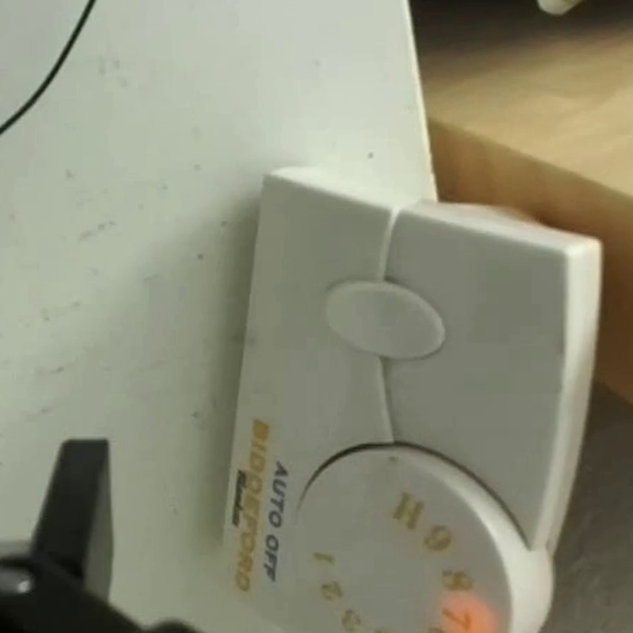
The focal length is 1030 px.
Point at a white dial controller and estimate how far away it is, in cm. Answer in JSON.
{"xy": [415, 377], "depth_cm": 20.1}
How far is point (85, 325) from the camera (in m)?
0.231
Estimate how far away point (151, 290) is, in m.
0.232
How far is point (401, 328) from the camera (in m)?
0.199
